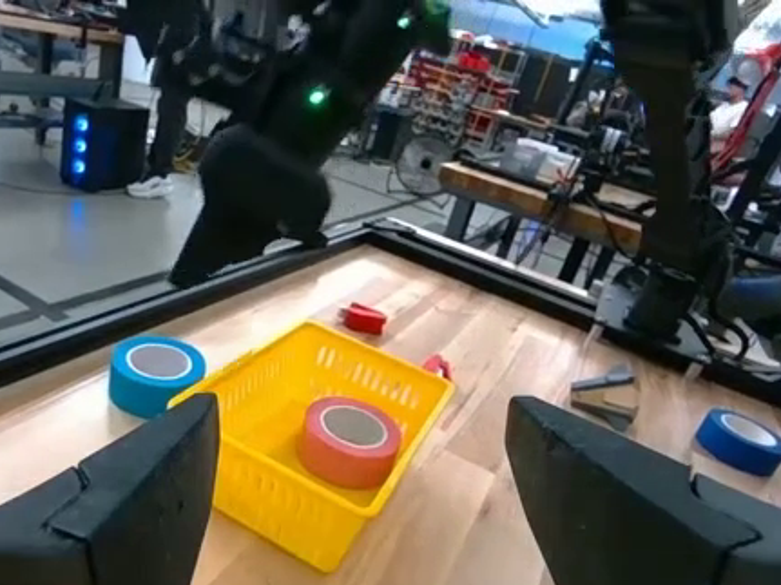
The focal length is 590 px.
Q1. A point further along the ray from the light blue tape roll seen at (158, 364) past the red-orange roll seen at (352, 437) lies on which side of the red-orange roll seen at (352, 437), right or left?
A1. right

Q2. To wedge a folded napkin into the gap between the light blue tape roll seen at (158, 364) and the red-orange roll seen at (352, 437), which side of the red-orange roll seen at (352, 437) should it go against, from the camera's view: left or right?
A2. left

